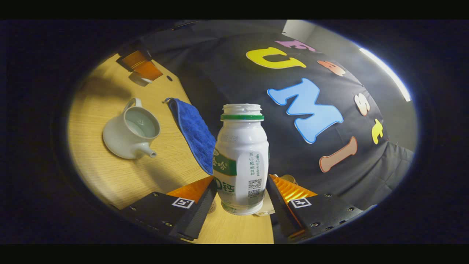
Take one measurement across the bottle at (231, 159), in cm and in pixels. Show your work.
Real size ≈ 5.5 cm
Edges: (212, 159), (268, 159)
Size in the image = 268 - 212 = 56 px
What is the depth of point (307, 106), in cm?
43.3
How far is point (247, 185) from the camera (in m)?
0.102
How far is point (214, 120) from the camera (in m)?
0.497
